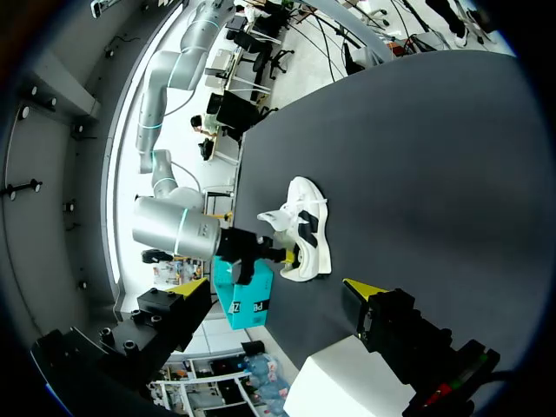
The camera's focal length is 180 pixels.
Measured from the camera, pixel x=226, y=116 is 2.1 m away.
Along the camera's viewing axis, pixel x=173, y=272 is 3.2 m out.
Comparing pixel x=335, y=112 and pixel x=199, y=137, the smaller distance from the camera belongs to pixel x=335, y=112.
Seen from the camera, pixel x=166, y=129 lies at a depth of 2.7 m.
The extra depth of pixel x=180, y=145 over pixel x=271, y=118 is 2.0 m.
